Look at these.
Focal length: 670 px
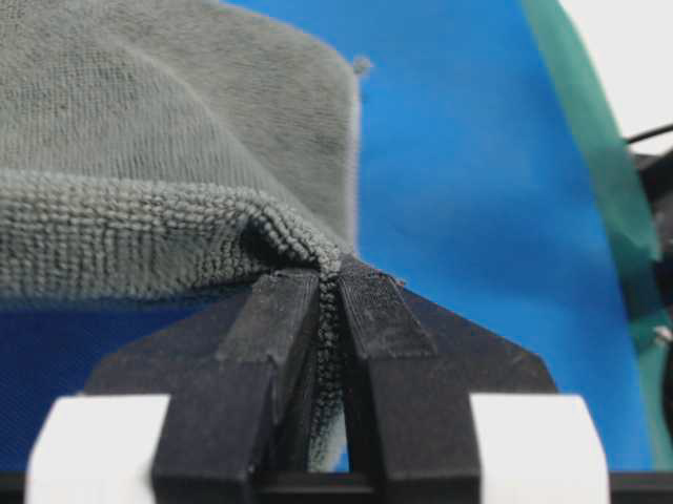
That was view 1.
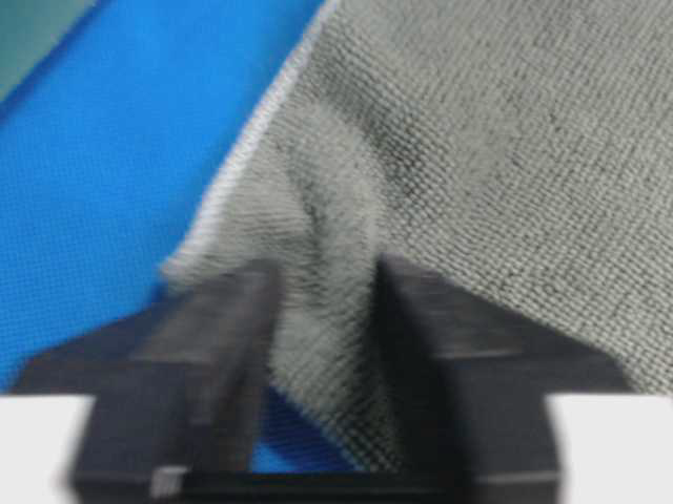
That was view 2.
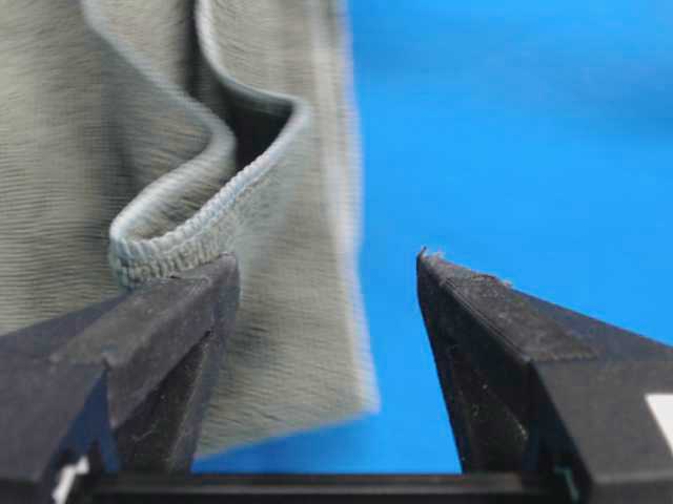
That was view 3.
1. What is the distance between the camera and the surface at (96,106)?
Around 22.7 centimetres.
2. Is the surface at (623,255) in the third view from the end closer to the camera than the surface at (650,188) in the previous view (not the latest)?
No.
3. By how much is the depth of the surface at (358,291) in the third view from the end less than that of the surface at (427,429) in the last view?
8.8 centimetres.
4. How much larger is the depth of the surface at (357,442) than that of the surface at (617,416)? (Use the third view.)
Around 12.4 centimetres.
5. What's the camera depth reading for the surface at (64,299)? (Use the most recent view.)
Around 20.4 centimetres.
